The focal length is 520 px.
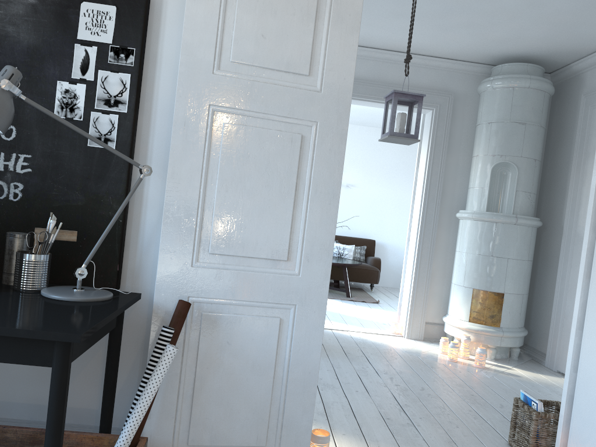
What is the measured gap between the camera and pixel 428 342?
203 inches

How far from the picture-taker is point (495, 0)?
3705 millimetres

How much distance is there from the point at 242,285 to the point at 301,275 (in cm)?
23

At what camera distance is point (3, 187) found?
1963mm

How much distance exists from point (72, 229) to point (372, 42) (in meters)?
3.73

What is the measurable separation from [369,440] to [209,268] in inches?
54.9

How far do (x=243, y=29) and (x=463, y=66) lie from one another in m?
3.79

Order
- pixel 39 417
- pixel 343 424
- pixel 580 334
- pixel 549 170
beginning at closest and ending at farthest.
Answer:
pixel 39 417 → pixel 580 334 → pixel 343 424 → pixel 549 170

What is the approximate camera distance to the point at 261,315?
2005 mm

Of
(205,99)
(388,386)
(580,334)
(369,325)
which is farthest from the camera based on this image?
(369,325)

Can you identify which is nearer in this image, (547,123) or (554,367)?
(554,367)

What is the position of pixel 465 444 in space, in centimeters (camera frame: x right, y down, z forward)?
(90, 114, 277)

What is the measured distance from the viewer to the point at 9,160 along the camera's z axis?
6.43ft

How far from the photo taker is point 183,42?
1.87 m

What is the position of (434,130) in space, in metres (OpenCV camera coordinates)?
(1.36, -1.02, 5.15)

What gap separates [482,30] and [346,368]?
2.97 m

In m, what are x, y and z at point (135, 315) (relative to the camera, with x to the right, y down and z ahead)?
(-0.65, 0.33, 2.08)

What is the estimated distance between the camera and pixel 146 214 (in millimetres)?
2062

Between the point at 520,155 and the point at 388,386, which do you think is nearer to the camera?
the point at 388,386

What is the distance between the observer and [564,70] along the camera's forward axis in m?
4.93

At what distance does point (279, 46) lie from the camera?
1.95m

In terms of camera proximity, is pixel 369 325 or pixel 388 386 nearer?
pixel 388 386

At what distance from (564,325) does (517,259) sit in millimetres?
685
